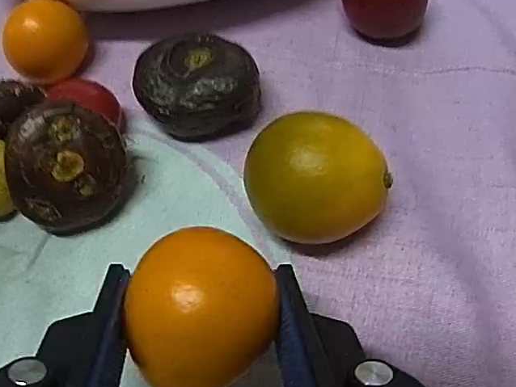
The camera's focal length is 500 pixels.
Operator: Test: the dark brown fruit at (66, 158) width greater than 0.03 metres? (Y/N)
Robot: Y.
Operator: Test: the orange at (200, 304) width greater than 0.08 metres? (Y/N)
Robot: N.
Operator: checking depth order, the orange at (200, 304) or the dark brown fruit at (66, 158) nearer the camera?
Robot: The orange.
